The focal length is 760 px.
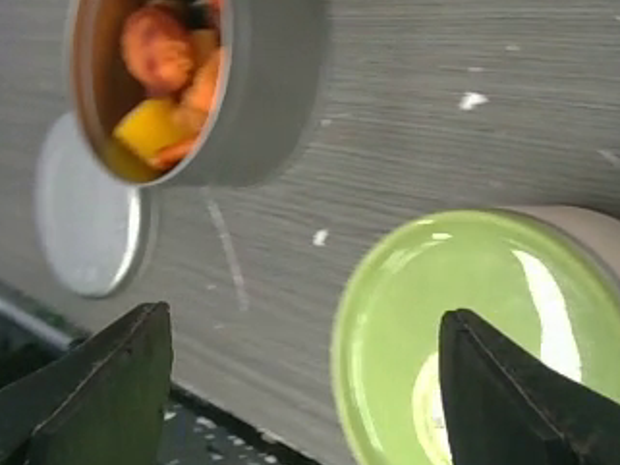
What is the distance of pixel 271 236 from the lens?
0.41m

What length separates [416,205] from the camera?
34.1cm

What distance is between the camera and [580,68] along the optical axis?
0.935 feet

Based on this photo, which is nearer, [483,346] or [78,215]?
[483,346]

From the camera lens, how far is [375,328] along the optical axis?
0.27 metres

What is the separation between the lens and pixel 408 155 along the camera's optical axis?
342 millimetres

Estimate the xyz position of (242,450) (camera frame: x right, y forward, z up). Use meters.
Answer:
(-0.039, 0.433, -0.124)

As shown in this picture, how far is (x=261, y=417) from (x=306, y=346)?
0.189 feet

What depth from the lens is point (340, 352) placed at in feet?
0.92

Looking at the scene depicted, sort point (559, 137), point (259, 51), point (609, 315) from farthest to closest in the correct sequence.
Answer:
point (259, 51) → point (559, 137) → point (609, 315)

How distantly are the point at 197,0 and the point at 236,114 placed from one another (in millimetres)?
94

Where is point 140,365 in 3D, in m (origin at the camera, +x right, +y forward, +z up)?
(-0.028, 0.125, -0.022)

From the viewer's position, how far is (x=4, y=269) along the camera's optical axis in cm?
63.0

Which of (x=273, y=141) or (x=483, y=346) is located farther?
(x=273, y=141)

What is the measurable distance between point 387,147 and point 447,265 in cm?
11.5

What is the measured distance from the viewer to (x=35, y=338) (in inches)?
23.38

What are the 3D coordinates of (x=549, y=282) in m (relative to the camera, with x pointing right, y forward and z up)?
(0.070, 0.220, -0.015)

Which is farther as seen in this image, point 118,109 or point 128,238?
point 128,238

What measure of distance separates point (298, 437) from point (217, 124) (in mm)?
172

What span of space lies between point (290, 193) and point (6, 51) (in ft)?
1.11

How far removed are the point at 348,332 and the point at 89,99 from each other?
0.741 ft

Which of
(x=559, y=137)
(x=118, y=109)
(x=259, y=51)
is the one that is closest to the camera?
(x=559, y=137)

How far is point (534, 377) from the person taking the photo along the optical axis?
103 mm
